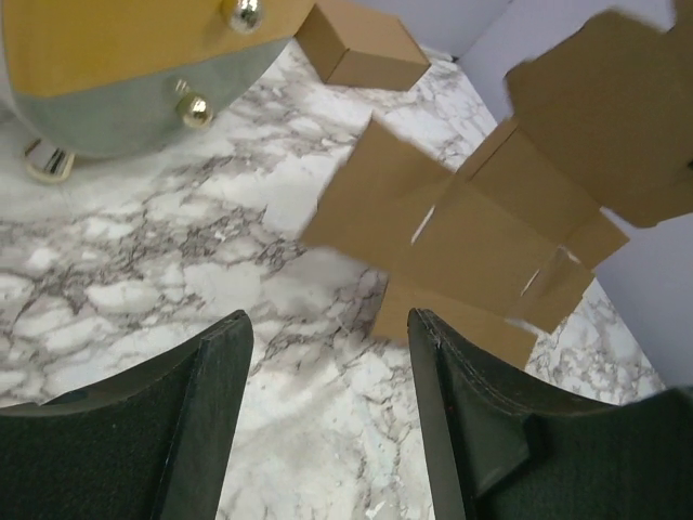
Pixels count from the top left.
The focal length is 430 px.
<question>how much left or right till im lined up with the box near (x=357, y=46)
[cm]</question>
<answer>2 to the right</answer>
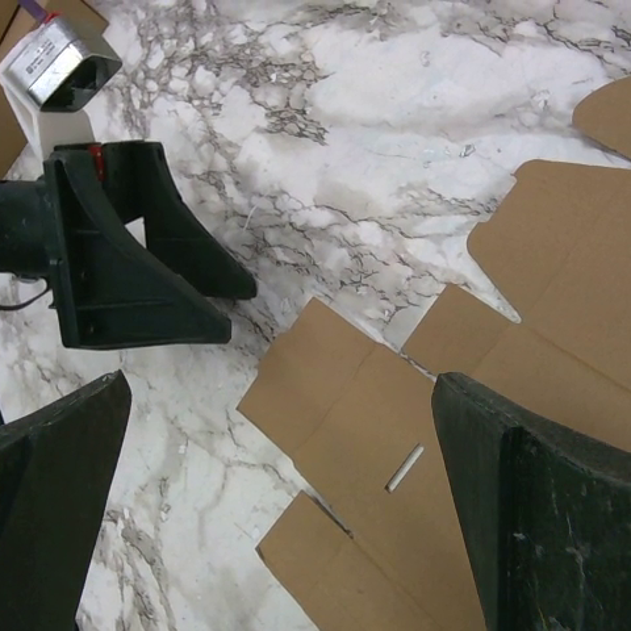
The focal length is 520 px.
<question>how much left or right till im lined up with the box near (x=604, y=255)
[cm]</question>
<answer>15 to the right</answer>
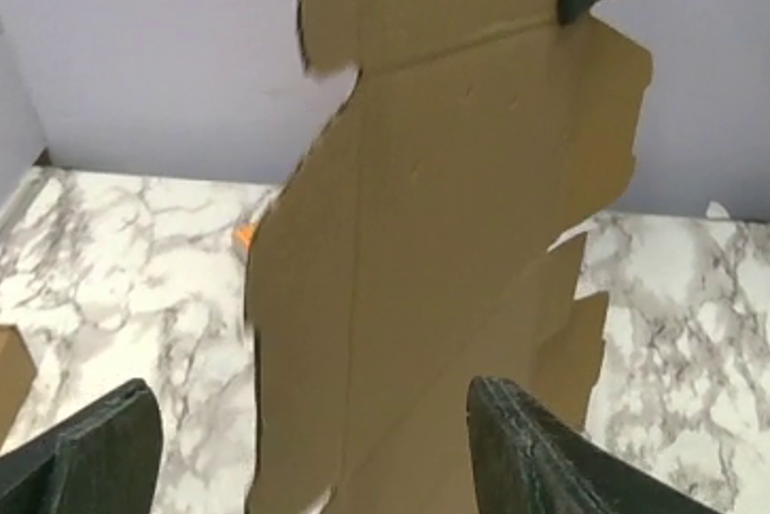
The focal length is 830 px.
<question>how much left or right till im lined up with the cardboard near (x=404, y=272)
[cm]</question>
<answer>2 to the right</answer>
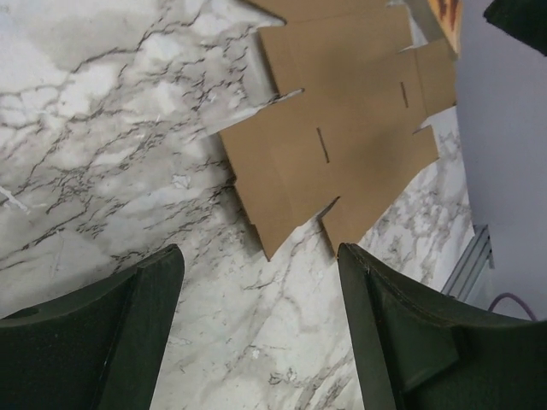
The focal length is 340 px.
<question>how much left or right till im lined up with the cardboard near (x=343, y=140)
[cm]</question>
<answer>7 to the right</answer>
